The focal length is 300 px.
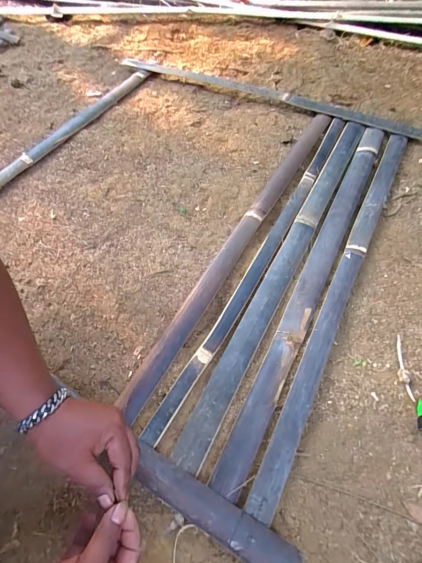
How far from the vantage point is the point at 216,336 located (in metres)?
0.497

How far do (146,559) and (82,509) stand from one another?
0.102 metres

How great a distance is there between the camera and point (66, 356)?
0.498 meters

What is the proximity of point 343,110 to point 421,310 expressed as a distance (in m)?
0.552

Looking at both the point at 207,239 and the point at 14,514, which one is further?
the point at 207,239

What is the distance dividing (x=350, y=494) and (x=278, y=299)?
0.289 metres

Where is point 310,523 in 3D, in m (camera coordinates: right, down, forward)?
(0.126, 0.306, 0.384)

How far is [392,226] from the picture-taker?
610mm

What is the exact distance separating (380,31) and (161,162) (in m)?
0.907

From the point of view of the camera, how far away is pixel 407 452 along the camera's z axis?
417 millimetres

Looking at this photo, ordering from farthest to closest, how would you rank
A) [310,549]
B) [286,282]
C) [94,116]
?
1. [94,116]
2. [286,282]
3. [310,549]

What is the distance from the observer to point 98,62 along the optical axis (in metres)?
0.987

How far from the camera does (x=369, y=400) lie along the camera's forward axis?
1.473 feet

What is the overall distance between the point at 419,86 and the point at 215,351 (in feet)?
3.041

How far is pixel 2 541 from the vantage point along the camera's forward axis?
0.374 m

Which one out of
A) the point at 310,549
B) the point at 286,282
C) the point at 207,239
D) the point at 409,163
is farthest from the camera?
the point at 409,163

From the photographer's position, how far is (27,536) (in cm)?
38.1

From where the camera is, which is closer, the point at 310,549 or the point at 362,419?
the point at 310,549

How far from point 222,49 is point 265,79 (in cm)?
24.6

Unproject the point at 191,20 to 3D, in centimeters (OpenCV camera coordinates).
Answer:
(-7.2, -96.9, 113.2)

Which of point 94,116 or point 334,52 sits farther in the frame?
point 334,52

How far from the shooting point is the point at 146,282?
0.564 meters

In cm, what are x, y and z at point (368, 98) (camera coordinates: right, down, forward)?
(41.9, -48.7, 81.1)
